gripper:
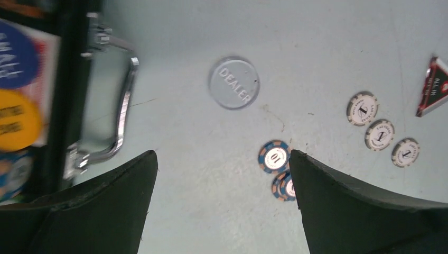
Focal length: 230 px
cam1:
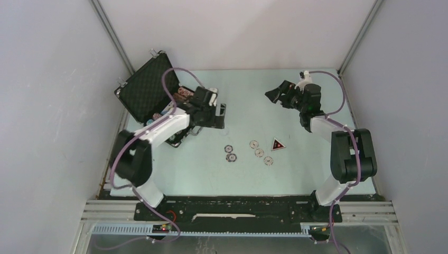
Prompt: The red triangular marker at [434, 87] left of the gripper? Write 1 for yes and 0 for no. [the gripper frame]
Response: 0

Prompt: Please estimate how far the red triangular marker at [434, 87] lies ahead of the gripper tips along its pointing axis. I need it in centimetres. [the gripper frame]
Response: 13.1

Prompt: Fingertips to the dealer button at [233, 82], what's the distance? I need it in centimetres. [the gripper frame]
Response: 10.2

